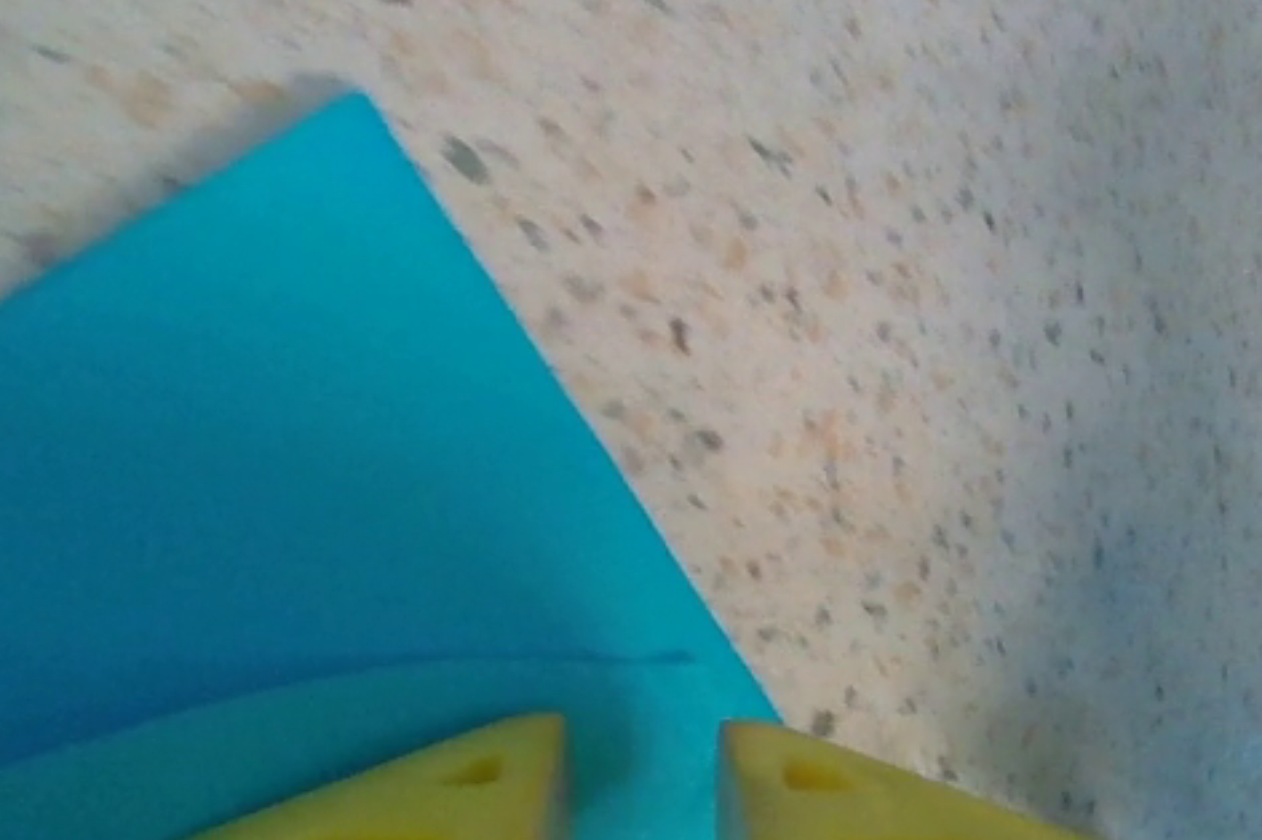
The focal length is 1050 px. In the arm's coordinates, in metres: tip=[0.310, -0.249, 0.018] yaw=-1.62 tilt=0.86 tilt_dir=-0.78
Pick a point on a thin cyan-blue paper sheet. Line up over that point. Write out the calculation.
Thin cyan-blue paper sheet: pixel (239, 514)
Going straight down, the gripper lands at: (592, 762)
Error right in the picture ≈ -0.034 m
Error up in the picture ≈ 0.022 m
Picture right, in the arm's axes = (cos(yaw), sin(yaw)) = (cos(-1.62), sin(-1.62)) = (-0.049, -0.999)
Picture up, in the arm's axes = (-sin(yaw), cos(yaw)) = (0.999, -0.049)
Move = error right × picture right + error up × picture up = -0.034 × (-0.049, -0.999) + 0.022 × (0.999, -0.049) = (0.024, 0.033) m
New position = tip + move = (0.310, -0.249) + (0.024, 0.033) = (0.334, -0.216) m
Distance to move = √(0.024² + 0.033²) = 0.041 m
Already lined up (within 0.02 m)? 0.041 ≥ 0.02, so no
